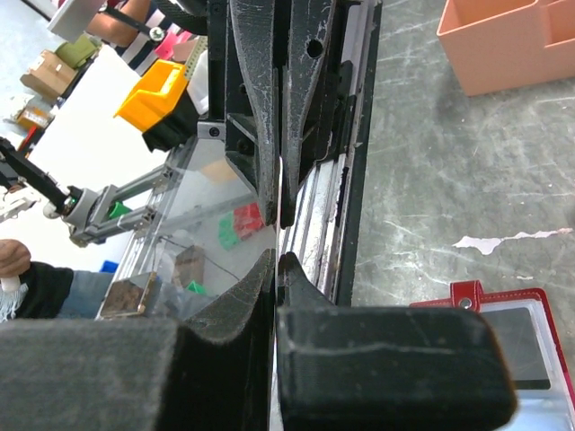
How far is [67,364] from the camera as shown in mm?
32

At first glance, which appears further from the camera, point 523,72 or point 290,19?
point 523,72

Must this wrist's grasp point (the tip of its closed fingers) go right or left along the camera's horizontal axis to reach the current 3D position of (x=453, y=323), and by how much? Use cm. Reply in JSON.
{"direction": "right", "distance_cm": 1.8}

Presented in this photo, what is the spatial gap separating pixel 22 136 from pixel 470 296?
2.996 metres

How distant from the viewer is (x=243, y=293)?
0.315 ft

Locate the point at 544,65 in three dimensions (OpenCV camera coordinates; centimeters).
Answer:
(23.6, -14.0, 33.0)

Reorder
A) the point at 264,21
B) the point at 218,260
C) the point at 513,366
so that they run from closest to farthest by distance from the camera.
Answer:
the point at 264,21, the point at 513,366, the point at 218,260

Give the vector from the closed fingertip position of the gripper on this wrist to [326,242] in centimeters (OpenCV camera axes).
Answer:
(4.2, 1.9, 27.3)

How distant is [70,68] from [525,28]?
310.8 centimetres

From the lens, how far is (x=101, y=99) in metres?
2.211

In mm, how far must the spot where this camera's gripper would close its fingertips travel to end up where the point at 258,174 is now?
36

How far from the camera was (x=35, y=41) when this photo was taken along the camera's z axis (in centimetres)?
264.2

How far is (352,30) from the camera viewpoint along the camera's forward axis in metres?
0.625

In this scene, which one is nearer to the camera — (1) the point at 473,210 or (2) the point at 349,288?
(1) the point at 473,210

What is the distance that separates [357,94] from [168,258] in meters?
0.458

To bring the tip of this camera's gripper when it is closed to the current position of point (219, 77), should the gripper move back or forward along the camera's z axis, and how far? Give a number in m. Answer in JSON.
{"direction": "forward", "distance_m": 0.045}

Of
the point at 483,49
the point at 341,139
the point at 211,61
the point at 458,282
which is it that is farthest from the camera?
the point at 341,139

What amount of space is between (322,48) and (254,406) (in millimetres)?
144

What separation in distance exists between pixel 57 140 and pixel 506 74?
8.306 ft

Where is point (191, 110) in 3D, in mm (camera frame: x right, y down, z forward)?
(-247, -246, 848)

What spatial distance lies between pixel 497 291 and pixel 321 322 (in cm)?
29.9

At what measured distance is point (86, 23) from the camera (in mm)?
926

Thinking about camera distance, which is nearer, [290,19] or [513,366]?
[290,19]

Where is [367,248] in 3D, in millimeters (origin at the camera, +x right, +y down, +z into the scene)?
(79, 38, 381)

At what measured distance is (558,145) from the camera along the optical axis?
30.7 centimetres

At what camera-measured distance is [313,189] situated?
1.598 ft

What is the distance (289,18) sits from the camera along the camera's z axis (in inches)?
6.54
